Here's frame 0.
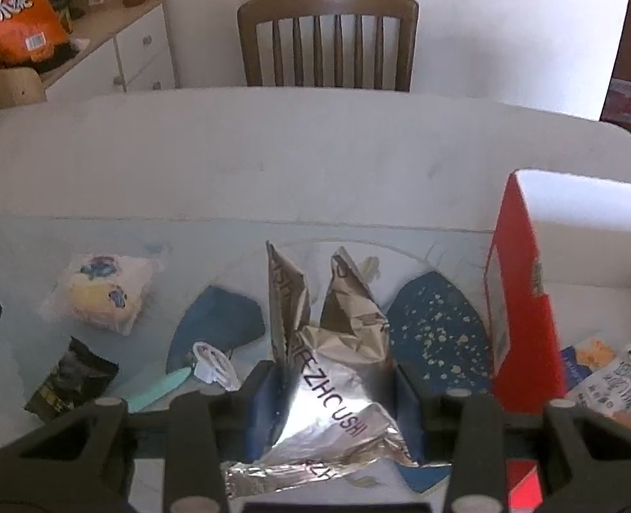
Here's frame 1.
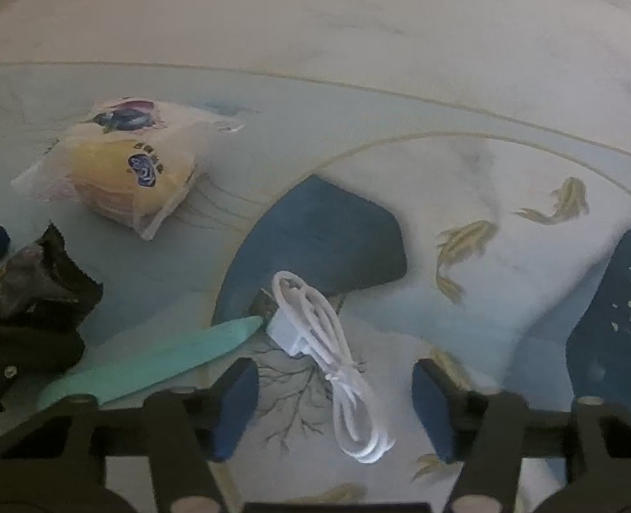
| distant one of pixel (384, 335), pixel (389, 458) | pixel (384, 335) |
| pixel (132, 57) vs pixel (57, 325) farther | pixel (132, 57) |
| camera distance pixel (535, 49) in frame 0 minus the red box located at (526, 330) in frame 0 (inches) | 35.3 |
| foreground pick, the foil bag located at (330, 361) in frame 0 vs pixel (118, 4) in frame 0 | foil bag located at (330, 361) in frame 0 |
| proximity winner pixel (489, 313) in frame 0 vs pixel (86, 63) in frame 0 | pixel (489, 313) in frame 0 |
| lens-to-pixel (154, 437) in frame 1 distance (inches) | 2.9 |
